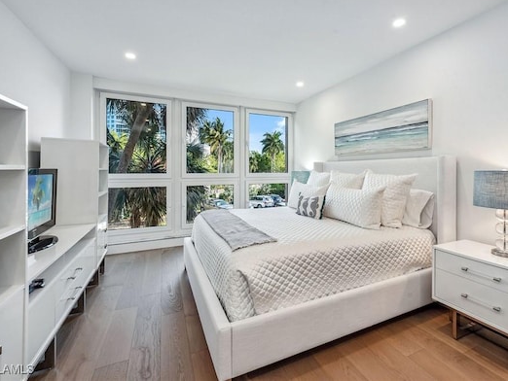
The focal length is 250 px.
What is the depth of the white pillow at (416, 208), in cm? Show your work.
Edges: (418, 189), (418, 227)
True size: about 35.9 cm
Size in the image = 227 - 189 = 38 px
Distance from the camera = focal length * true size / size in the image = 250 * 35.9 / 38 = 236.2 cm
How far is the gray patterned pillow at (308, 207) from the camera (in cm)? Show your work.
Edges: (296, 207), (323, 207)
True size: about 28.5 cm
Size in the image = 323 - 296 = 27 px
Distance from the camera = focal length * true size / size in the image = 250 * 28.5 / 27 = 263.9 cm
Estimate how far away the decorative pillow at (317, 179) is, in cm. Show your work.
Edges: (308, 178), (330, 180)
True size: about 28.3 cm
Size in the image = sqrt((330 - 308)^2 + (180 - 178)^2) = 22 px
Distance from the camera = focal length * true size / size in the image = 250 * 28.3 / 22 = 321.6 cm
